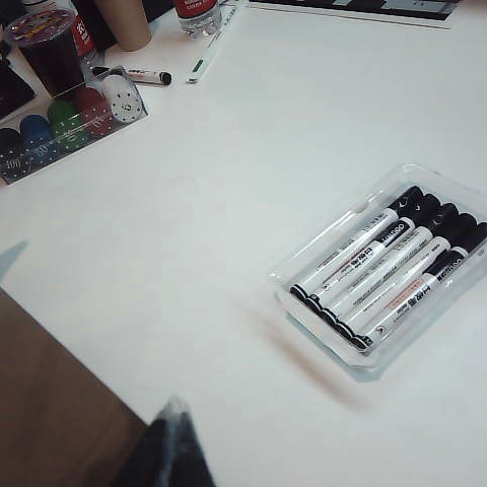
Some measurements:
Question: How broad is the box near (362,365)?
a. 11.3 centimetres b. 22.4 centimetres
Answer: a. 11.3 centimetres

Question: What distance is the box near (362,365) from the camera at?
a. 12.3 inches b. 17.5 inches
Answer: a. 12.3 inches

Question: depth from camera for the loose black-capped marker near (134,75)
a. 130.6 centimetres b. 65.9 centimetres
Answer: b. 65.9 centimetres

